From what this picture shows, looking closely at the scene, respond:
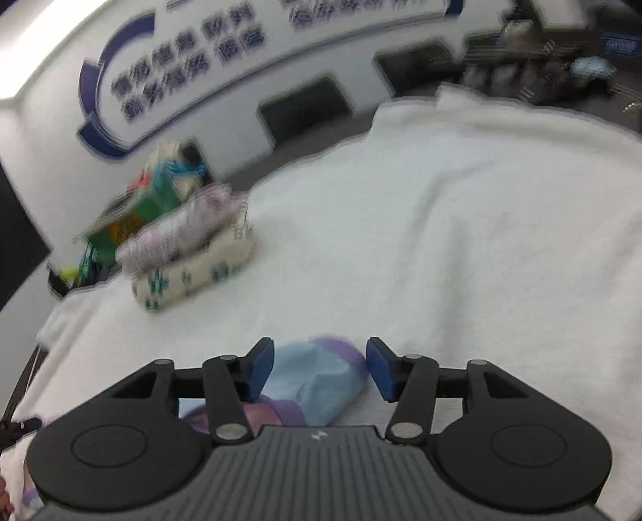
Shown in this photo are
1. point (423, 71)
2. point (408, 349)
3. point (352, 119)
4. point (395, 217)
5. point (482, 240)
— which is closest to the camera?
point (408, 349)

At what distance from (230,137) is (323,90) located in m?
1.210

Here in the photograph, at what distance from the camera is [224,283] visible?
1.105 feet

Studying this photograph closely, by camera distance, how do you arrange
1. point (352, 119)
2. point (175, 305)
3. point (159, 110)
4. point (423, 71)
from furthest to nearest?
1. point (159, 110)
2. point (423, 71)
3. point (352, 119)
4. point (175, 305)

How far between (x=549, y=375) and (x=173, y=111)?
9.194 feet

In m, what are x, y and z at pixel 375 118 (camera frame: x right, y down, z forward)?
(0.113, -0.317, 0.554)

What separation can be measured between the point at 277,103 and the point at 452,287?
5.336 feet

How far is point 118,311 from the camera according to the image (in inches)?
17.20

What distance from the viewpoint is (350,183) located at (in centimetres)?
40.6

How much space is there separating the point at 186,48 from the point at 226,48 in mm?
352

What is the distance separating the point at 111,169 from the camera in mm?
2189

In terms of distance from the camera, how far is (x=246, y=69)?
2047mm

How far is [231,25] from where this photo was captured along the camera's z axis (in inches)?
70.83

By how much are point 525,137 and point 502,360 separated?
0.346 m

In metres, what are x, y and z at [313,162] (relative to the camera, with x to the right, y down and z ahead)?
(-0.014, -0.216, 0.568)

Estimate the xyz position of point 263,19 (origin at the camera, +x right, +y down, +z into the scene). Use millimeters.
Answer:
(-480, -2117, 1823)

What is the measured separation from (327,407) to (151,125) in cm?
280.8

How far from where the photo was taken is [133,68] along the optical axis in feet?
5.824

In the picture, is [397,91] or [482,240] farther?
[397,91]

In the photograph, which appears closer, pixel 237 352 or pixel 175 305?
pixel 237 352

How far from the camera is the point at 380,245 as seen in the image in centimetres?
26.5

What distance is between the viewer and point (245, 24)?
1817 millimetres

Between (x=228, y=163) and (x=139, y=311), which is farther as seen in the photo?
(x=228, y=163)
